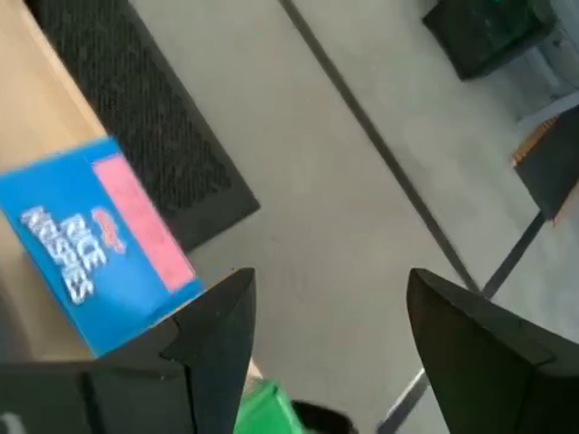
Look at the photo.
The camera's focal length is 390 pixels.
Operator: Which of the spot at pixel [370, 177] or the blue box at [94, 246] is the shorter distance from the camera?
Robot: the blue box at [94, 246]
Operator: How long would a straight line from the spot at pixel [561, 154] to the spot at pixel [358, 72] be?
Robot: approximately 164 cm
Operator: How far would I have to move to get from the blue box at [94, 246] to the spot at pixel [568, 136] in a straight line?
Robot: approximately 327 cm
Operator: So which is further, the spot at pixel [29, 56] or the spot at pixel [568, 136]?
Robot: the spot at pixel [568, 136]
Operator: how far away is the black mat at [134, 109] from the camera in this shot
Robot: approximately 67 cm
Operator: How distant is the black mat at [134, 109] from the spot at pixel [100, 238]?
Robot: approximately 60 cm
